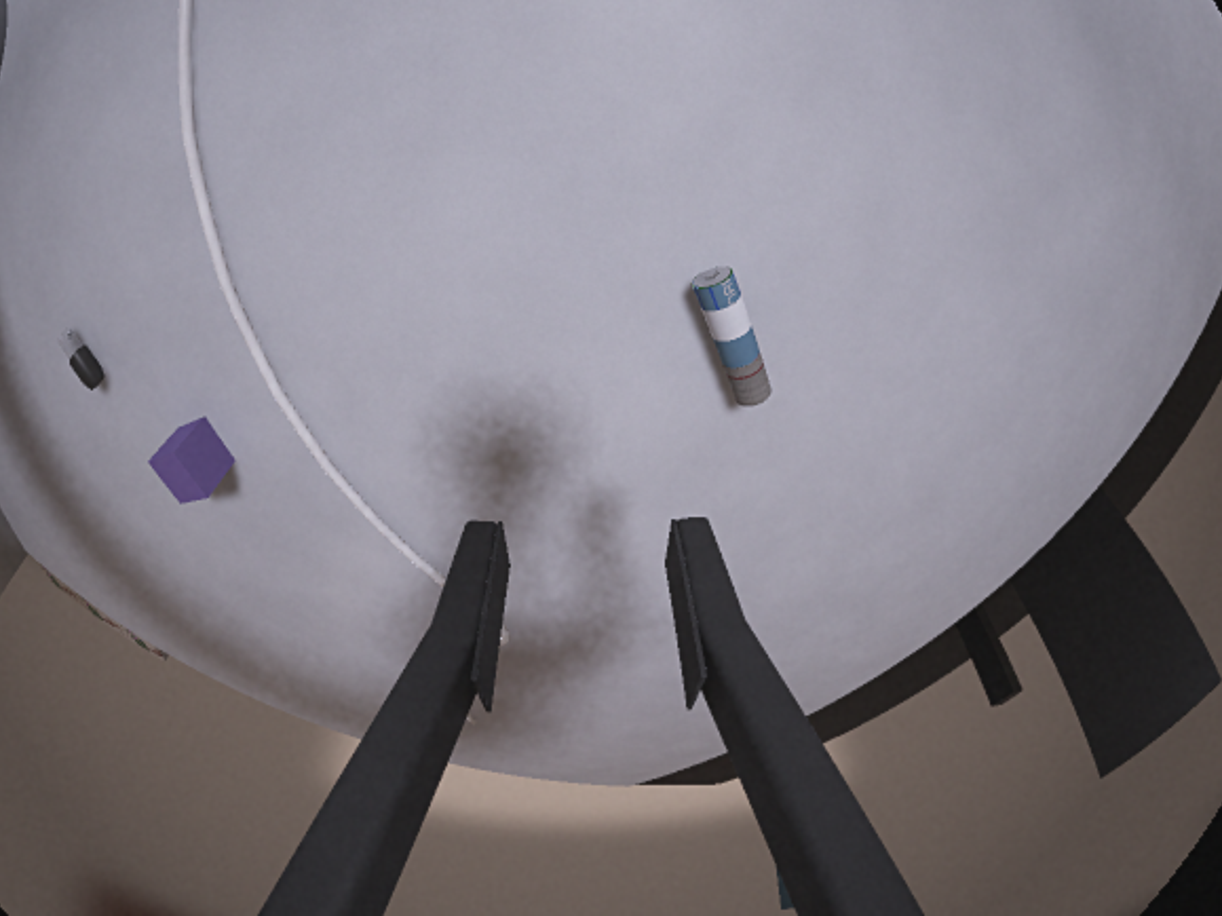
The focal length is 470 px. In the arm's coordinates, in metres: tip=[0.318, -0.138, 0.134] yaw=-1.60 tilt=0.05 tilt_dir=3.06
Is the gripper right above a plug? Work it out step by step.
Plug: pixel (81, 359)
Spot straight below the gripper: (584, 361)
Gap right in the image: about -0.268 m
Gap up in the image: about 0.024 m
Image right, in the arm's axes = (cos(yaw), sin(yaw)) = (cos(-1.60), sin(-1.60)) = (-0.029, -1.000)
Image up, in the arm's axes = (-sin(yaw), cos(yaw)) = (1.000, -0.029)
Move = gap right * image right + gap up * image up = -0.268 * (-0.029, -1.000) + 0.024 * (1.000, -0.029) = (0.032, 0.267) m
Target = tip + move = (0.318, -0.138) + (0.032, 0.267) = (0.350, 0.129) m
Distance to move = sqrt(0.032^2 + 0.267^2) = 0.269 m
Lined up (within 0.02 m)? 0.269 >= 0.02, so no
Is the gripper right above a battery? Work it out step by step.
Battery: pixel (733, 334)
Spot straight below the gripper: (584, 361)
Gap right in the image: about 0.049 m
Gap up in the image: about 0.017 m
Image right, in the arm's axes = (cos(yaw), sin(yaw)) = (cos(-1.60), sin(-1.60)) = (-0.029, -1.000)
Image up, in the arm's axes = (-sin(yaw), cos(yaw)) = (1.000, -0.029)
Move = gap right * image right + gap up * image up = 0.049 * (-0.029, -1.000) + 0.017 * (1.000, -0.029) = (0.016, -0.049) m
Target = tip + move = (0.318, -0.138) + (0.016, -0.049) = (0.334, -0.187) m
Distance to move = sqrt(0.016^2 + (-0.049)^2) = 0.052 m
Lined up (within 0.02 m)? 0.052 >= 0.02, so no
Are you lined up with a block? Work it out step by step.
Block: pixel (193, 461)
Spot straight below the gripper: (584, 361)
Gap right in the image: about -0.186 m
Gap up in the image: about -0.031 m
Image right, in the arm's axes = (cos(yaw), sin(yaw)) = (cos(-1.60), sin(-1.60)) = (-0.029, -1.000)
Image up, in the arm's axes = (-sin(yaw), cos(yaw)) = (1.000, -0.029)
Move = gap right * image right + gap up * image up = -0.186 * (-0.029, -1.000) + (-0.031) * (1.000, -0.029) = (-0.026, 0.187) m
Target = tip + move = (0.318, -0.138) + (-0.026, 0.187) = (0.292, 0.049) m
Distance to move = sqrt((-0.026)^2 + 0.187^2) = 0.189 m
Lined up (within 0.02 m)? 0.189 >= 0.02, so no
